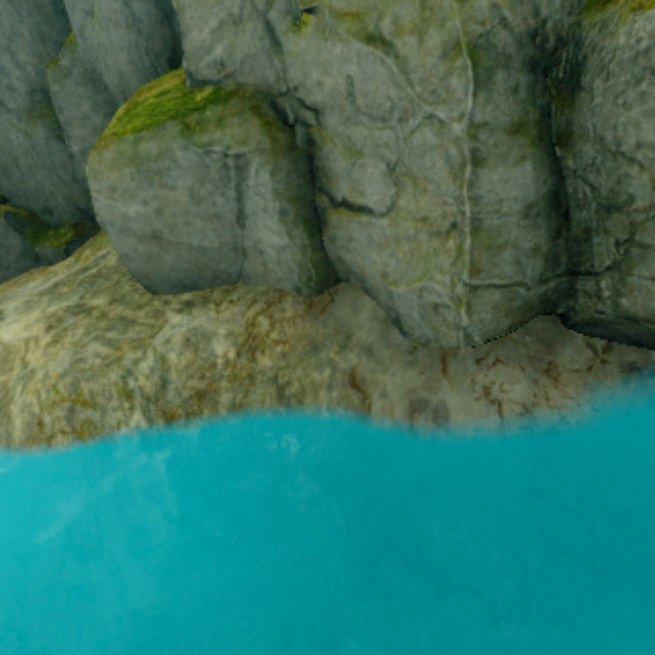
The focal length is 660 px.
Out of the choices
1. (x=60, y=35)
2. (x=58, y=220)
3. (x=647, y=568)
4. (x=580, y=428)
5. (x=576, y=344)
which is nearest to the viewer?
(x=647, y=568)

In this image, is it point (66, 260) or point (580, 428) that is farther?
point (66, 260)

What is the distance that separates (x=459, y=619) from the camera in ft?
23.8

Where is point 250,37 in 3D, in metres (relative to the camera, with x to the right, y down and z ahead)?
(-1.04, -3.74, 8.57)

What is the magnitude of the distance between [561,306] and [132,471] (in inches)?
240

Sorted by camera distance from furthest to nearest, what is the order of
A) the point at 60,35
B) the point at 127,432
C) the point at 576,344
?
the point at 60,35 → the point at 127,432 → the point at 576,344

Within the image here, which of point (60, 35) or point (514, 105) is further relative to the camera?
point (60, 35)

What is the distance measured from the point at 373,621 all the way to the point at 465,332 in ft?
12.1

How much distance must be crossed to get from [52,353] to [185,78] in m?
4.77

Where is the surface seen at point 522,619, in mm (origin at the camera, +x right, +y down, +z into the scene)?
(2004, 3057, 6973)

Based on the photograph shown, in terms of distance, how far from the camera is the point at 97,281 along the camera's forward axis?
38.4ft

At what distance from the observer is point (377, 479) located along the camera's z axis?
8.10 meters

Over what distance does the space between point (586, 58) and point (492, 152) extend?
3.55 ft

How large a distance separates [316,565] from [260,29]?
6.91m

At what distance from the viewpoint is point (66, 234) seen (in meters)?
13.8

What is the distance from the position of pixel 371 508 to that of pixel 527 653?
228 cm

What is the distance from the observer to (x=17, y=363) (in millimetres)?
10378

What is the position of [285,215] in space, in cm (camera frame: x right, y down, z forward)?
(-61, -150, 894)

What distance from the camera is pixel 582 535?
277 inches

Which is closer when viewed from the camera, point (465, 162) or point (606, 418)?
point (465, 162)

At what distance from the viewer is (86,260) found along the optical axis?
1287 centimetres

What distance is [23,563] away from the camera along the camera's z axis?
920 cm

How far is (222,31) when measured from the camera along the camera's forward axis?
344 inches
